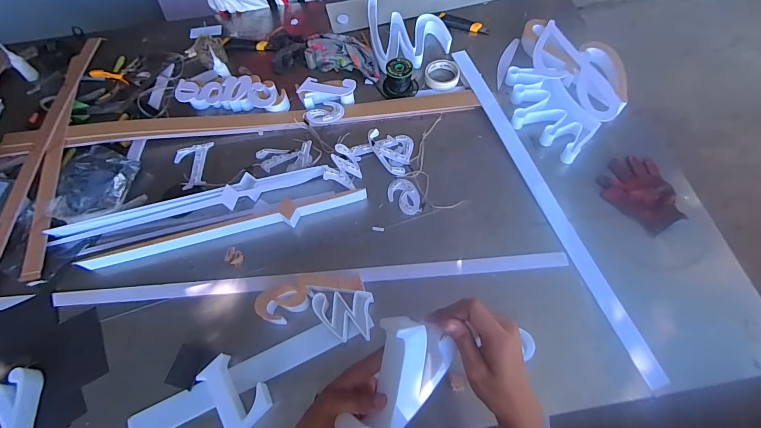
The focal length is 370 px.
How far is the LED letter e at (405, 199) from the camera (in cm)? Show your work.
Opposite edges: (405, 179), (405, 214)
Real size ≈ 7.9 cm
Size in pixels = 214 - 179 = 35 px
Depth = focal length × real size / size in pixels = 370 × 7.9 / 35 = 83.5 cm
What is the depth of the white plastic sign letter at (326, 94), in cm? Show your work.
Opposite edges: (295, 92), (354, 94)
Real size ≈ 14.8 cm
Size in pixels = √((354 - 295)² + (94 - 92)²) = 59 px
Depth = focal length × real size / size in pixels = 370 × 14.8 / 59 = 92.8 cm
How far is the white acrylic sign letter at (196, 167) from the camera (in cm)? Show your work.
Opposite edges: (193, 145), (193, 188)
Real size ≈ 10.3 cm
Size in pixels = 188 - 145 = 43 px
Depth = focal length × real size / size in pixels = 370 × 10.3 / 43 = 88.6 cm
